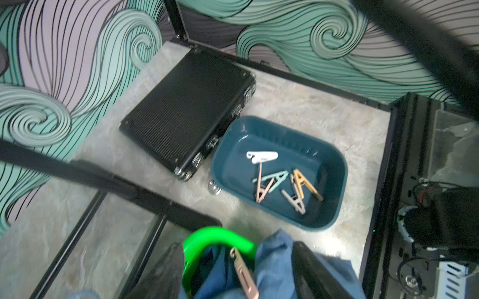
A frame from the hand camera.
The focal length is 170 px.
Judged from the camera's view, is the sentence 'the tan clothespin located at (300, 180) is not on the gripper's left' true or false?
True
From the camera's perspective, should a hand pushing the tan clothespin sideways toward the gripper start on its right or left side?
Right
